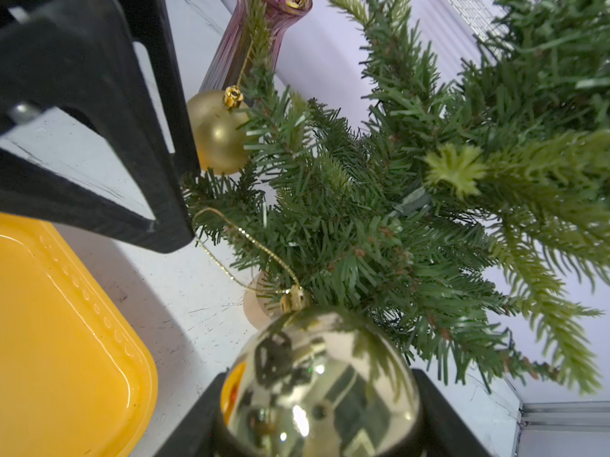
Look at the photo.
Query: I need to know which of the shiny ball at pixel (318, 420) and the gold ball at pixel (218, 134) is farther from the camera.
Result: The gold ball
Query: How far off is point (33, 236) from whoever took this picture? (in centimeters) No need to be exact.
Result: 28 centimeters
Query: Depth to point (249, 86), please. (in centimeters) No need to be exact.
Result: 13 centimeters
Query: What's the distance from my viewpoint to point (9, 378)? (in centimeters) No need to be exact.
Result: 24 centimeters
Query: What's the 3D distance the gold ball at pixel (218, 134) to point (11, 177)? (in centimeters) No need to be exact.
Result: 12 centimeters
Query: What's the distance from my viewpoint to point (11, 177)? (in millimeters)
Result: 82 millimeters
